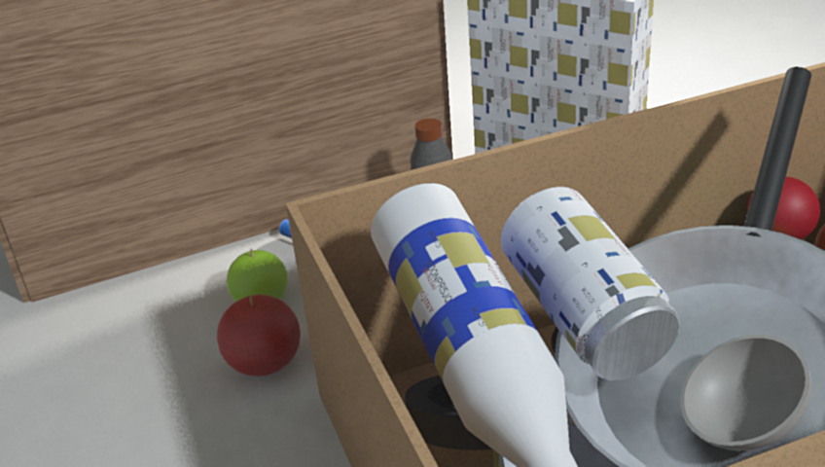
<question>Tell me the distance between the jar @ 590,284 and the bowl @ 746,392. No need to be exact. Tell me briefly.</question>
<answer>I'd say 15 centimetres.</answer>
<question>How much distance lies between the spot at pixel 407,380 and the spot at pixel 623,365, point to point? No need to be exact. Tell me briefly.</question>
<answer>Roughly 30 centimetres.</answer>
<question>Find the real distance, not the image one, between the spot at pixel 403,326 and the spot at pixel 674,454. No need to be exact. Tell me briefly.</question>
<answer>I'd say 30 centimetres.</answer>
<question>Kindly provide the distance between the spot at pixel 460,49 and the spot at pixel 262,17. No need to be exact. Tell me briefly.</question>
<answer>Roughly 58 centimetres.</answer>
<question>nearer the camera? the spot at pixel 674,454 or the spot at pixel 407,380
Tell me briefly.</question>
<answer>The spot at pixel 674,454 is closer.</answer>
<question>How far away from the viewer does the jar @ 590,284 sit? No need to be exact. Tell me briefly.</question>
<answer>It's 71 centimetres away.</answer>
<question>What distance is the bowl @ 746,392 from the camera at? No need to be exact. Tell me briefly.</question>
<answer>74 centimetres or so.</answer>
